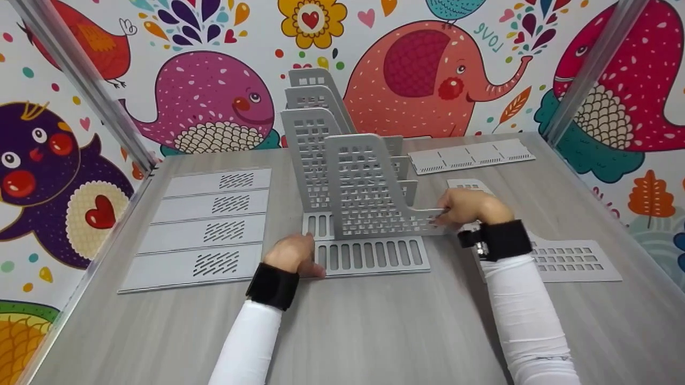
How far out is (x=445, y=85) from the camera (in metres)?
0.717

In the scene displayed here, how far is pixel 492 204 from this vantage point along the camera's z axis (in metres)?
0.444

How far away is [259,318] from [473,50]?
716 mm

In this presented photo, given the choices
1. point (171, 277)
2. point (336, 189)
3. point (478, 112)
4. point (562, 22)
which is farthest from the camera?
point (478, 112)

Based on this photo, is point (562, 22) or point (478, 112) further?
point (478, 112)

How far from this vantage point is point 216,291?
1.744ft

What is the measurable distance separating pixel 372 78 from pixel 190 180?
21.20 inches

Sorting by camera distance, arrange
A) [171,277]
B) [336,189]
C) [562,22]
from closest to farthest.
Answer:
1. [336,189]
2. [171,277]
3. [562,22]

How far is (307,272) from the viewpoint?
0.508 metres

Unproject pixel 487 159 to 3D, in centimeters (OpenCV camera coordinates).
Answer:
(38.7, -7.5, 74.7)

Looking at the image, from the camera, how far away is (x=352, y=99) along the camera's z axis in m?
0.733

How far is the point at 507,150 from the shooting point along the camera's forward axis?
2.519ft

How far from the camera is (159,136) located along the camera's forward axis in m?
0.783

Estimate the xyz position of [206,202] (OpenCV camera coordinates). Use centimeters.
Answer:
(-33.5, 3.5, 68.4)

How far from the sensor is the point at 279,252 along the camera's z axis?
0.438 m

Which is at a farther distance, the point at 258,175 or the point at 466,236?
the point at 258,175

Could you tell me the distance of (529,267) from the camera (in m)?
0.410

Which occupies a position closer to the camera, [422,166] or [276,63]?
[276,63]

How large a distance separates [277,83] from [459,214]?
0.516 metres

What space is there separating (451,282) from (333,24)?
1.904 feet

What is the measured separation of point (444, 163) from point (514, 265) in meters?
0.375

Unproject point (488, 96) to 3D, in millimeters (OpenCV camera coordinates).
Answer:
(389, -244, 743)

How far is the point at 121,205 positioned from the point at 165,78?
0.362 meters
